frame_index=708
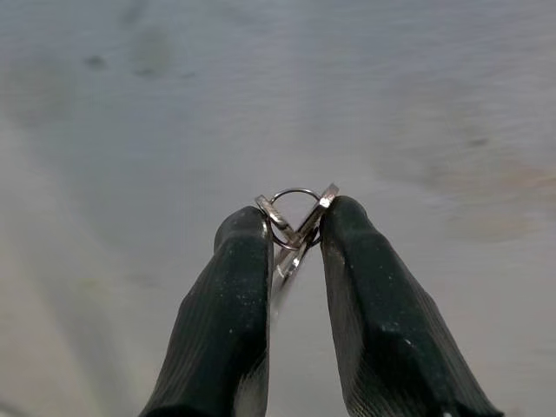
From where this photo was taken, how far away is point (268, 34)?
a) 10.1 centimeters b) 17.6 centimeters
b
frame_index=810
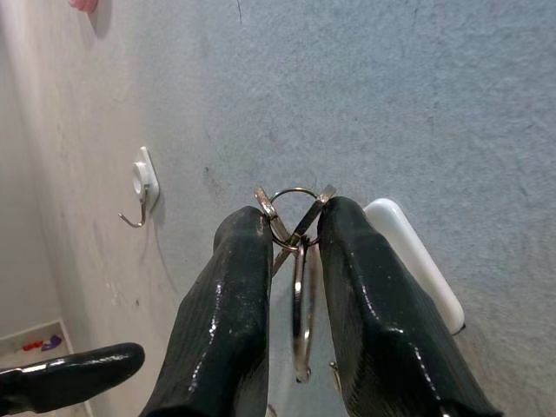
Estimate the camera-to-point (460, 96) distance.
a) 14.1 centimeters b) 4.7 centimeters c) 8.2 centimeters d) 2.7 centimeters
c
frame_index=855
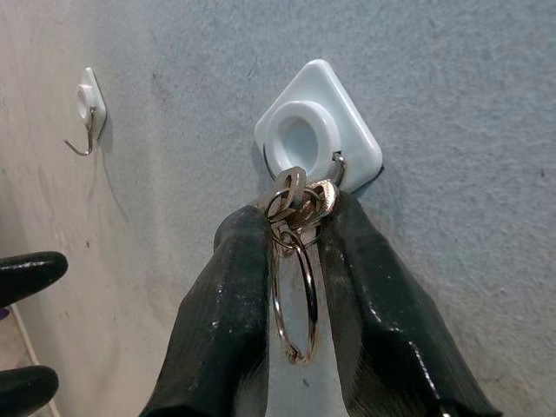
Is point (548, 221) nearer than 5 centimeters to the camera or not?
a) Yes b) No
b
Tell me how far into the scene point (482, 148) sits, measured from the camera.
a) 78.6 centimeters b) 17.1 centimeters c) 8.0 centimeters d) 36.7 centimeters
c
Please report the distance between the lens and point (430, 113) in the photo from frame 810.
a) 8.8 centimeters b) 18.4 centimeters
a
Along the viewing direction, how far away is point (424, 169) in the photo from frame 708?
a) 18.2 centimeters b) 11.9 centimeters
a
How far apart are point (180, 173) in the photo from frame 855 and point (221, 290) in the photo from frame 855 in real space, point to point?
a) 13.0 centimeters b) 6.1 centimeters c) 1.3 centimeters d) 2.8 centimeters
a
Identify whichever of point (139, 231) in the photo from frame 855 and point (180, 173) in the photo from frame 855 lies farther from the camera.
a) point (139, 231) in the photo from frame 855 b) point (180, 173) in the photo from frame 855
a
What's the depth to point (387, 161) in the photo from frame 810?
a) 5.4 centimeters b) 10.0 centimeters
b
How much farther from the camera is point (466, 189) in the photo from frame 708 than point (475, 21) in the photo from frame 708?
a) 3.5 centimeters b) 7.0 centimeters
a
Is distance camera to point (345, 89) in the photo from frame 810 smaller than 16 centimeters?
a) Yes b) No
a
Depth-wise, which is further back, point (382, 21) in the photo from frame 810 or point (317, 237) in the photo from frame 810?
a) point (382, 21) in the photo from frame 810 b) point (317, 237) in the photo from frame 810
b
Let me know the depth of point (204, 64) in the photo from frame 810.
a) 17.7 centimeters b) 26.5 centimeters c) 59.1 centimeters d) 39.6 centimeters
a
